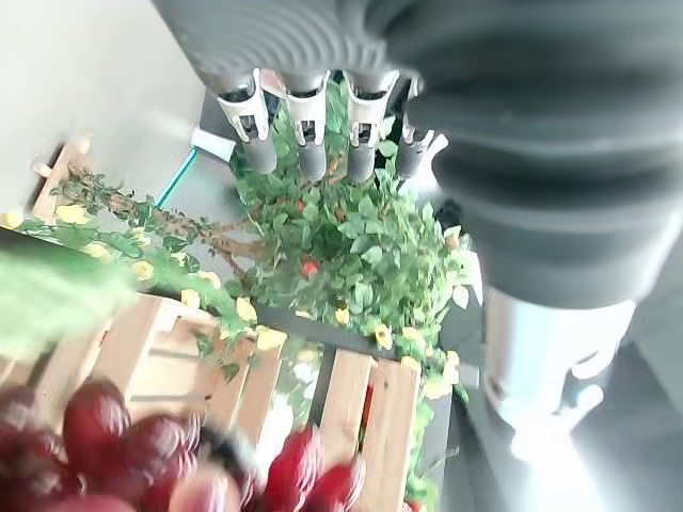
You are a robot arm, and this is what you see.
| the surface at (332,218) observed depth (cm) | 92.9 |
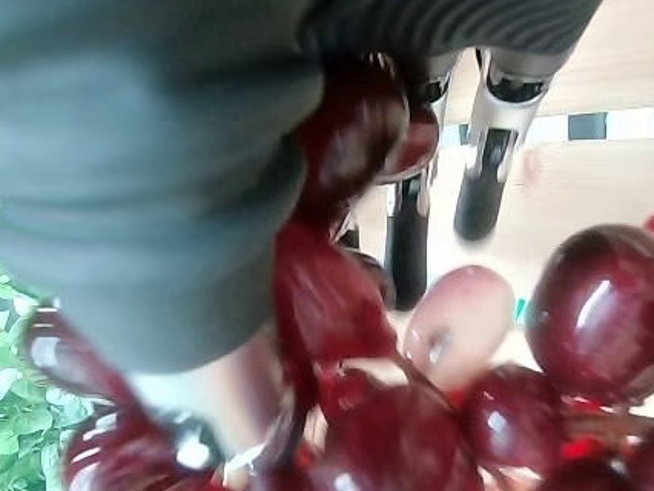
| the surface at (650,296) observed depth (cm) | 7.2 |
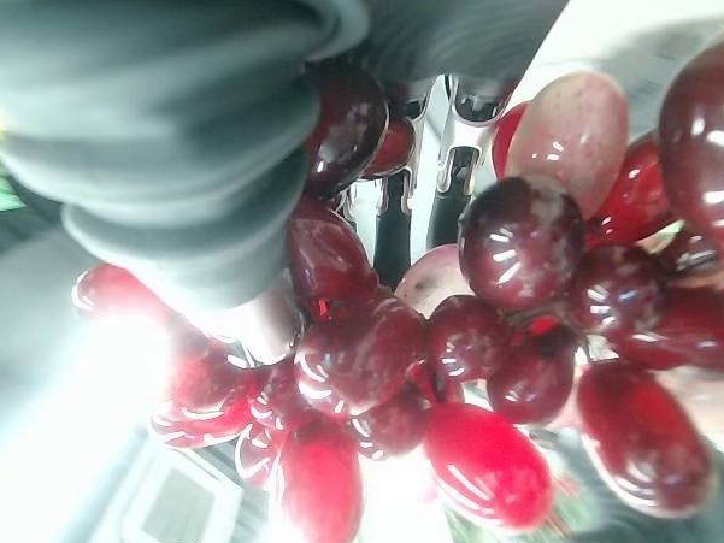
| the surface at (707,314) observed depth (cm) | 7.3 |
